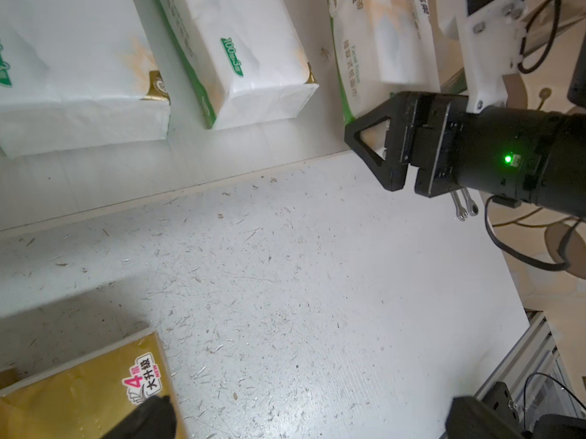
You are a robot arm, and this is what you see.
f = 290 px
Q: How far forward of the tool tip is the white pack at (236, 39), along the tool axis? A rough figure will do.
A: Approx. 18 cm.
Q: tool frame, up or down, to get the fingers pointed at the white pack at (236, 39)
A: Up.
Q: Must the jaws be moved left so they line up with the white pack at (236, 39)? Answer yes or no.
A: Yes.
